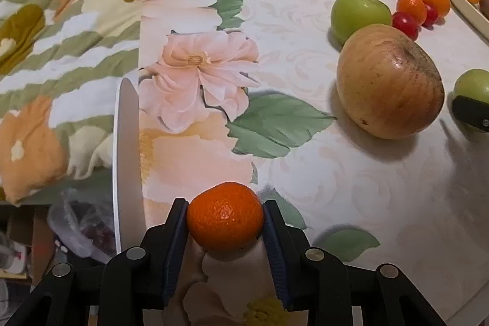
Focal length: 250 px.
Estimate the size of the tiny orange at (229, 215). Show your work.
Actual size: about 3.4 cm
Edge pixels: (191, 235), (259, 201)
Size in the image = sqrt((259 - 191)^2 + (235 - 201)^2) = 76 px
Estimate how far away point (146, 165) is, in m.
0.144
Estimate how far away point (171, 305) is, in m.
0.111
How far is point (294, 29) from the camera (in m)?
0.199
